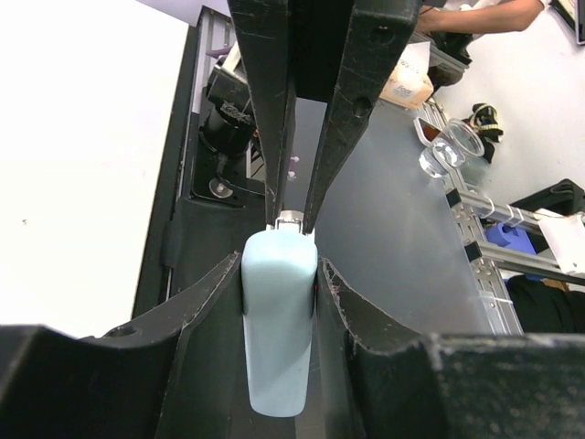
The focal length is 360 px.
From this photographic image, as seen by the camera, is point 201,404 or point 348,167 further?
point 348,167

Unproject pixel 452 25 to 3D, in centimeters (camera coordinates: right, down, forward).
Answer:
(53.1, -65.2, 116.9)

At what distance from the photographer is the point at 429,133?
78.3 centimetres

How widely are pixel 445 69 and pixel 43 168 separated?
1.29 m

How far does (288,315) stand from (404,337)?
7.3 cm

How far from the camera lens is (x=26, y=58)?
41.5 centimetres

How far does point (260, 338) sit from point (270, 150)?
8.5cm

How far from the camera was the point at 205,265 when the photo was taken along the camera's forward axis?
1.291 ft

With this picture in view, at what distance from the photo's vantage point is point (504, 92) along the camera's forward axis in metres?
2.33

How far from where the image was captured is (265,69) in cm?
14.3

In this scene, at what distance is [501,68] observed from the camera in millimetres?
2371

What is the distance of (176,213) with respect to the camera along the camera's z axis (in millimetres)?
410

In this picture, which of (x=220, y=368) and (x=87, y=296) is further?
(x=87, y=296)

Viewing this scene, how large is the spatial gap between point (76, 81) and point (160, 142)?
0.398ft

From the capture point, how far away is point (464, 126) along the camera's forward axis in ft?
2.32

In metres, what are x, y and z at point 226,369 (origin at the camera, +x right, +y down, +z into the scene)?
(-0.020, 0.045, 0.110)

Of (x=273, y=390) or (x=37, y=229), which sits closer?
(x=273, y=390)
